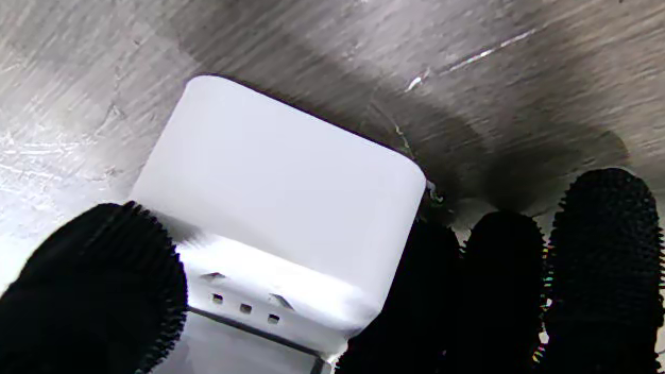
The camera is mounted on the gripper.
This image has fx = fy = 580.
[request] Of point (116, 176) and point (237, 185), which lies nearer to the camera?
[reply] point (237, 185)
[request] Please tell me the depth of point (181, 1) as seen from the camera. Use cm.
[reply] 9.4
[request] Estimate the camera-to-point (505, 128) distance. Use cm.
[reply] 9.6
